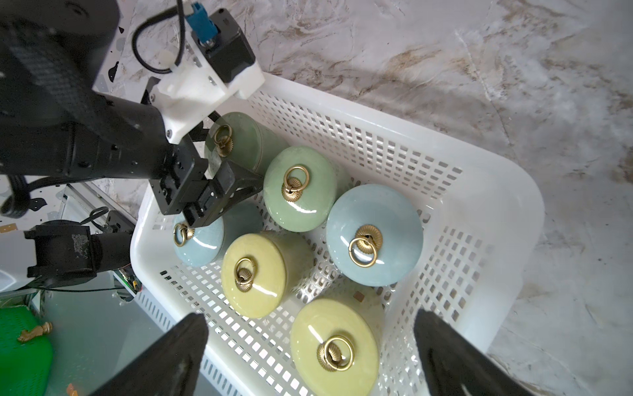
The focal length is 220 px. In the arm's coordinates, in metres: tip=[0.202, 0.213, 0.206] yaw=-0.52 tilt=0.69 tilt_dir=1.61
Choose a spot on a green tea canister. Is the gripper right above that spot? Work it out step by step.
Green tea canister: pixel (246, 140)
Where the gripper would land: (359, 275)
Gap right in the picture ≈ -0.117 m
Gap up in the picture ≈ 0.121 m
Picture right, in the arm's axes = (cos(yaw), sin(yaw)) = (cos(-0.52), sin(-0.52)) = (0.868, -0.497)
Picture up, in the arm's axes = (-sin(yaw), cos(yaw)) = (0.497, 0.868)
Move = gap right * picture right + gap up * picture up = -0.117 * (0.868, -0.497) + 0.121 * (0.497, 0.868) = (-0.041, 0.163) m
New position = tip + move = (0.202, 0.213) + (-0.041, 0.163) = (0.161, 0.376) m
Distance to move = sqrt((-0.041)^2 + 0.163^2) = 0.168 m
Lined up (within 0.02 m)? 0.168 >= 0.02, so no
